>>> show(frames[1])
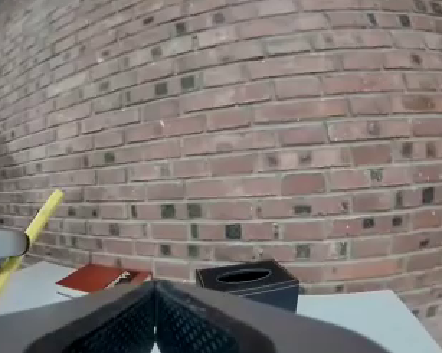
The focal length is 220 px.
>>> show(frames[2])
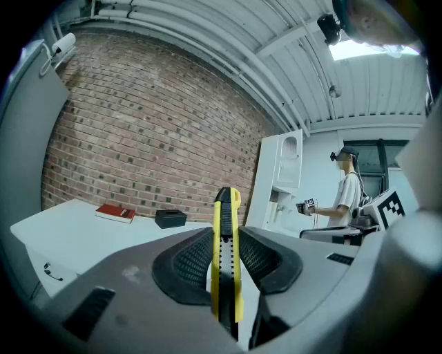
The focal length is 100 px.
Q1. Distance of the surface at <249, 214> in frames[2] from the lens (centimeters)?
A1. 122.7 cm

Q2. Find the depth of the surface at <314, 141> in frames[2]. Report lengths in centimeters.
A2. 160.5 cm

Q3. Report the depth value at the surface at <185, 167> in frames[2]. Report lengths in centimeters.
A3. 85.5 cm

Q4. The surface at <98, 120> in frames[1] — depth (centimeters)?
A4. 59.6 cm

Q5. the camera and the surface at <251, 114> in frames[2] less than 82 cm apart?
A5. no

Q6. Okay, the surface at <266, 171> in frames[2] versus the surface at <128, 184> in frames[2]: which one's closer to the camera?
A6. the surface at <128, 184> in frames[2]

